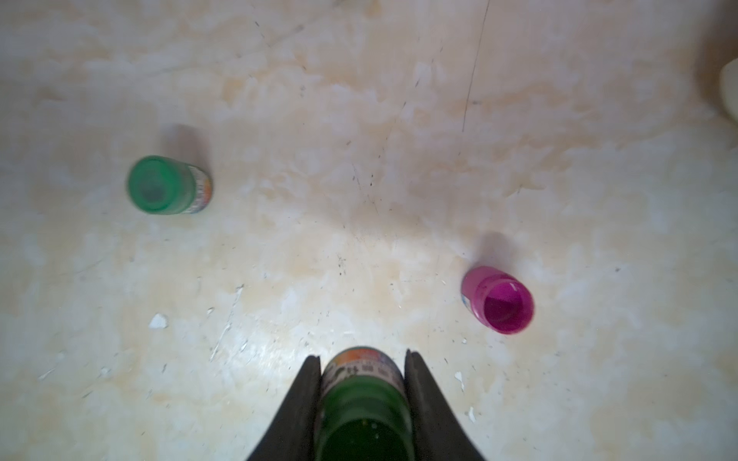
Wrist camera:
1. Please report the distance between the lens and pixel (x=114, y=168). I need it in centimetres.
19.1 centimetres
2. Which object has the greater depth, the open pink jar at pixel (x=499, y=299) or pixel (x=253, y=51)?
Pixel (x=253, y=51)
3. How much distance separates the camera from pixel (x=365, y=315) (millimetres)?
186 millimetres
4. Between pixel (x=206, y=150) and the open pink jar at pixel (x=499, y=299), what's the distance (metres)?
0.221 metres
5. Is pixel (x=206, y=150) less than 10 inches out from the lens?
Yes
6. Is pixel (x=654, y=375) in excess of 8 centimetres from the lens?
Yes
